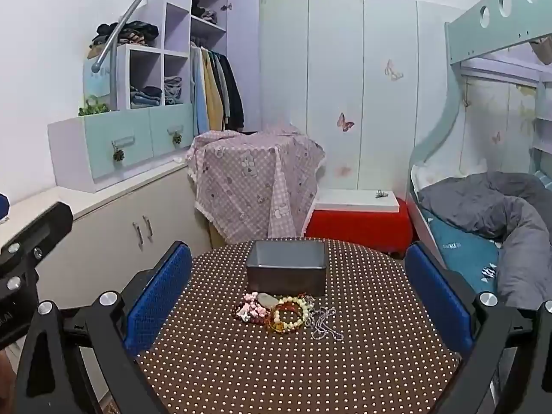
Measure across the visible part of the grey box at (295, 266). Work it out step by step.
Real span ≈ 14.1 cm
Edges: (245, 265), (326, 268)
Span in the image = √((326 - 245)² + (268 - 265)²) = 81 px
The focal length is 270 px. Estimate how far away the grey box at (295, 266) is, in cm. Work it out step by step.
Distance = focal length × real span / span in the image = 270 × 14.1 / 81 = 47.0 cm
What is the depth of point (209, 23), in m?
1.482
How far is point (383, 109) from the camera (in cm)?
176.5
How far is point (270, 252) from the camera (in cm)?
48.5
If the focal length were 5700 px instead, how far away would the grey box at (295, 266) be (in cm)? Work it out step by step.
Distance = focal length × real span / span in the image = 5700 × 14.1 / 81 = 992.2 cm
